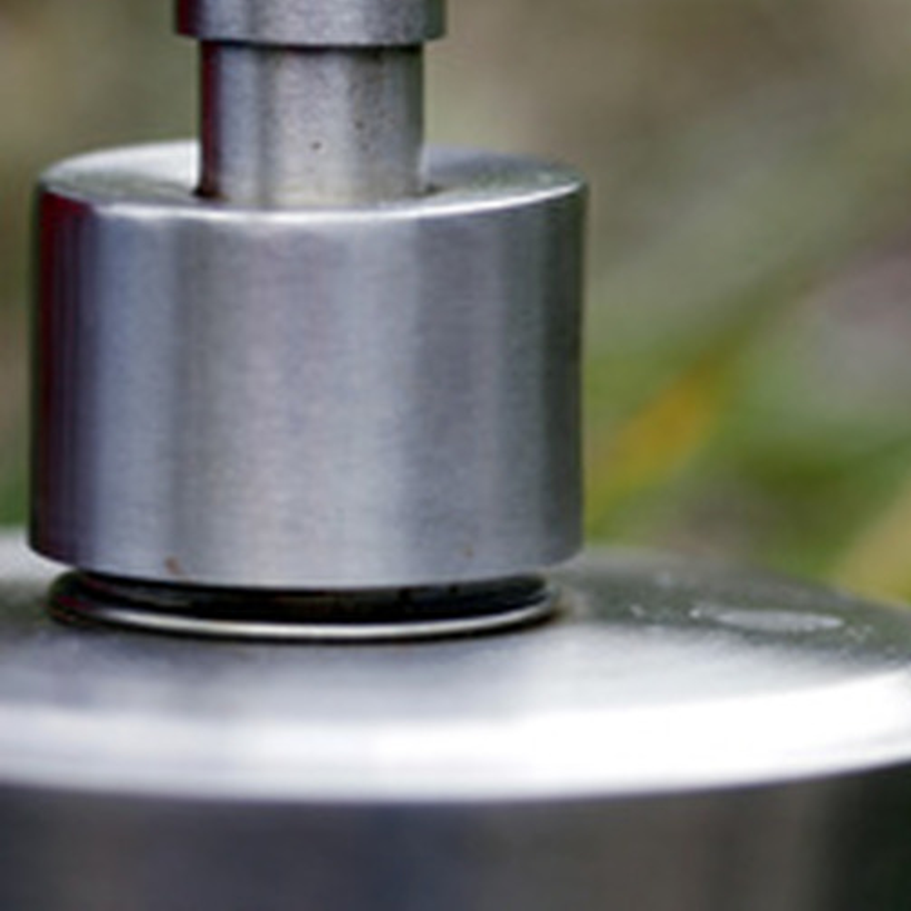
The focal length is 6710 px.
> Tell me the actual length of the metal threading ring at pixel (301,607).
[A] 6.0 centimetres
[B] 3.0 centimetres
B
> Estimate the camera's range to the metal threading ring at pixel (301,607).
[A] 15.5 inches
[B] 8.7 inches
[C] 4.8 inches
A
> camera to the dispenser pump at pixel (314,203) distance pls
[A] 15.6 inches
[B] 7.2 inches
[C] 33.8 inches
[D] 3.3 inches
A
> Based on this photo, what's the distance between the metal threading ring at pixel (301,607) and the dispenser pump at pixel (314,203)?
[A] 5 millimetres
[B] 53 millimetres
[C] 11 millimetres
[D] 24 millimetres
D
